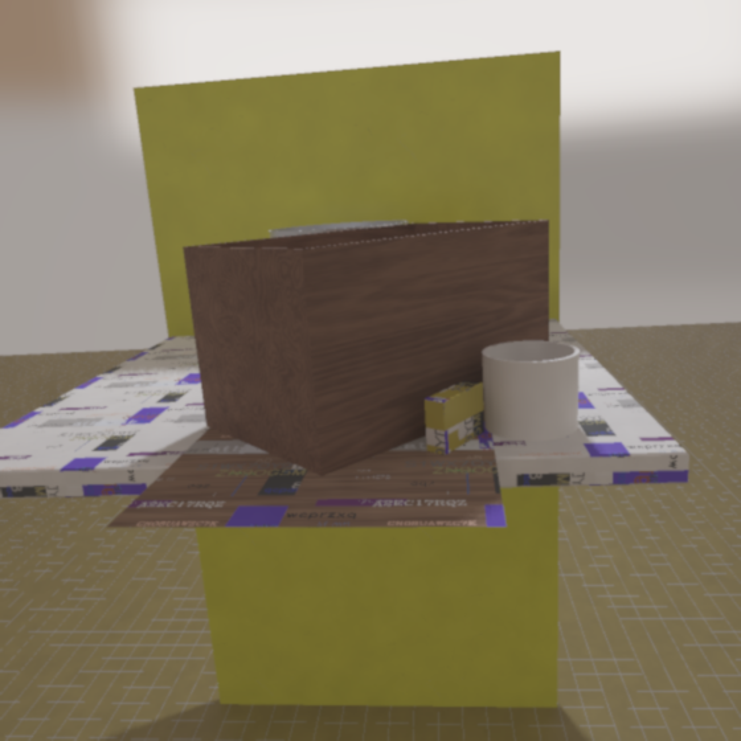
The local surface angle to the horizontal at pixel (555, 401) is 89°.
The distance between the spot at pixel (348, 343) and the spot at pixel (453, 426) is 0.126 meters.
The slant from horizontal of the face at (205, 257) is 90°.
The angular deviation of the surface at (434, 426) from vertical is 0°.
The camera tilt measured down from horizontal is 14°.
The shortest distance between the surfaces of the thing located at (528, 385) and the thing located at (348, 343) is 0.014 meters.
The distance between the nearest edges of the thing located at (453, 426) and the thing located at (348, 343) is 0.018 meters.
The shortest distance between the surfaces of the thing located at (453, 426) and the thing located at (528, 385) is 0.005 meters.
